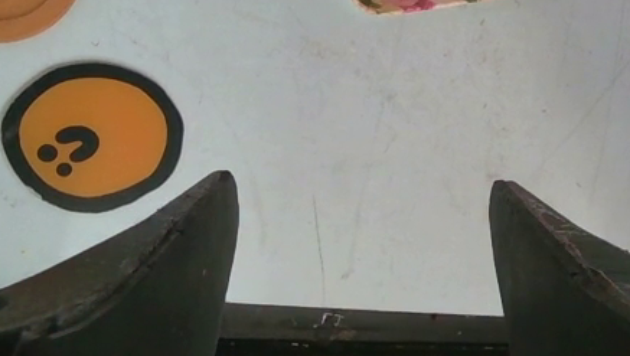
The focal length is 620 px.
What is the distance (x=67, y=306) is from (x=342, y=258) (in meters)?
0.354

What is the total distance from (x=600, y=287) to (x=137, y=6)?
1.051ft

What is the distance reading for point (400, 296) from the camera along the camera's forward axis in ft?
1.480

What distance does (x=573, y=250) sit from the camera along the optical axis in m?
0.095

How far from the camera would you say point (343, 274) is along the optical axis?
43.0 centimetres

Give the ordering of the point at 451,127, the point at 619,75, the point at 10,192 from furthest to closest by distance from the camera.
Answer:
the point at 619,75
the point at 451,127
the point at 10,192

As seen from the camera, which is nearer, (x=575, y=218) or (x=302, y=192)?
(x=302, y=192)

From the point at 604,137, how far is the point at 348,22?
0.264 m

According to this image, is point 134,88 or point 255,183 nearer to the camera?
point 134,88

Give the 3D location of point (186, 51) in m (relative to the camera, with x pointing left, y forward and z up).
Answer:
(0.074, 0.363, 0.074)

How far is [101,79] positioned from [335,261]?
188 mm

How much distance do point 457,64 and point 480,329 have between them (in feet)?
0.686

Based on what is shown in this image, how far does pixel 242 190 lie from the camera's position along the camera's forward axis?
1.282 feet

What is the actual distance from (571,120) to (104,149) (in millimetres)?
360

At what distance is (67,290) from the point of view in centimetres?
8.6

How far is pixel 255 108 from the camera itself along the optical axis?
1.265 feet

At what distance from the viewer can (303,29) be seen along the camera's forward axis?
390mm

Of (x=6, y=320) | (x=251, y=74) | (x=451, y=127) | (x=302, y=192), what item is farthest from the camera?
(x=451, y=127)

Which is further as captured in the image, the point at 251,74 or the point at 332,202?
the point at 332,202

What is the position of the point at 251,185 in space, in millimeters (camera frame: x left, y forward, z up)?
(38, 392, -4)

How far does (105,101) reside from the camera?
349 millimetres

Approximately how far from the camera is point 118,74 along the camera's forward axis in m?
0.350

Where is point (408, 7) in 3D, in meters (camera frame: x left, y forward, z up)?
(-0.064, 0.406, 0.115)
